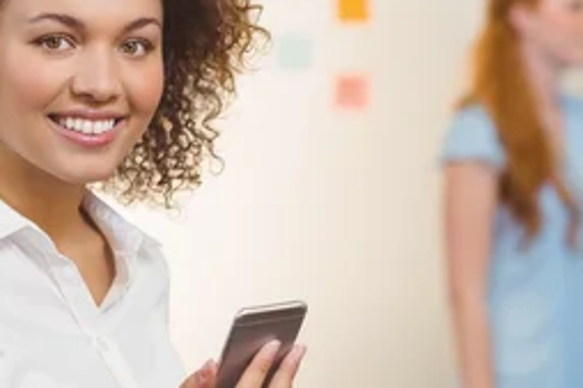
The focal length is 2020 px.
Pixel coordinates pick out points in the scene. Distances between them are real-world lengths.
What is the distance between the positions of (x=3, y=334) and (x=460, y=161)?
2061 millimetres

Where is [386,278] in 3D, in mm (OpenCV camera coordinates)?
(200, 178, 4224)

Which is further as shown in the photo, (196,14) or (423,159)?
(423,159)

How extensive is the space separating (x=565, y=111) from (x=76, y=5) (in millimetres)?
2213

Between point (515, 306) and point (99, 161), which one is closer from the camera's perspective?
point (99, 161)

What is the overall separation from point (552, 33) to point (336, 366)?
3.42 feet

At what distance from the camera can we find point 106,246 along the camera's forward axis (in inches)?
58.5

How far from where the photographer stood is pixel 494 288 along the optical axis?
11.2 feet

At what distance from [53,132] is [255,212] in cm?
266

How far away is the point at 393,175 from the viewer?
13.8 ft

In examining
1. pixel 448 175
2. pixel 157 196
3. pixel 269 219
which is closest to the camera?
pixel 157 196

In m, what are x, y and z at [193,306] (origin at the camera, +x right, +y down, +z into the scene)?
(-0.18, 0.21, 3.78)

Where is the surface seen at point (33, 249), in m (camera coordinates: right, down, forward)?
(-0.18, 0.04, 1.39)

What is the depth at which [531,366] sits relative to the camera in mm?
3346

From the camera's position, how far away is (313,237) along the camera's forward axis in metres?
4.13

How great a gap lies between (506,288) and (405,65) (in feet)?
3.10

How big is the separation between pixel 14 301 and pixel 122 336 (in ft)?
0.35

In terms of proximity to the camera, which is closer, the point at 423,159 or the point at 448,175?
the point at 448,175

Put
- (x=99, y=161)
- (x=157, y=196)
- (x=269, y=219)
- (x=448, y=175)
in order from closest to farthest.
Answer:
(x=99, y=161) < (x=157, y=196) < (x=448, y=175) < (x=269, y=219)

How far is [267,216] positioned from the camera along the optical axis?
405 cm

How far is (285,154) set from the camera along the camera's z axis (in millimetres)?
4094

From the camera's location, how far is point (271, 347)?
4.17 ft

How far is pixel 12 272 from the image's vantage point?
1355mm
